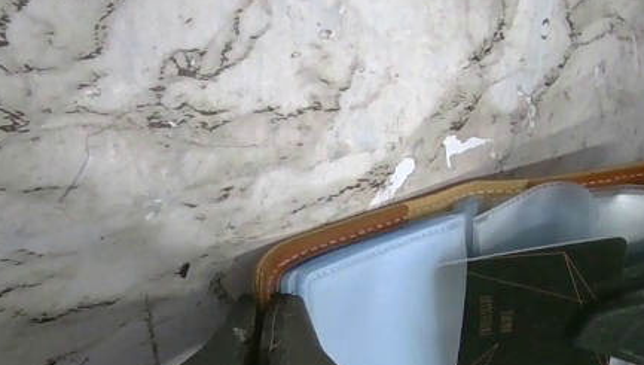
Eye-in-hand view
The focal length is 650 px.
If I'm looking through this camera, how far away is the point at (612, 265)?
18.9 centimeters, roughly.
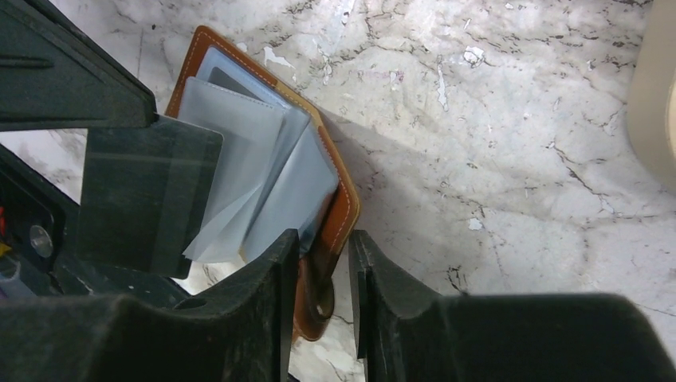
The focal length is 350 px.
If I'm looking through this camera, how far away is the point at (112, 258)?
16.4 centimeters, roughly.
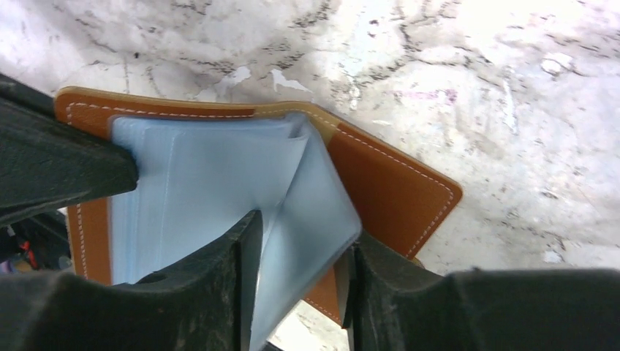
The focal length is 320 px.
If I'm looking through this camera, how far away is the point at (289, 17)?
12.7 centimeters, roughly.
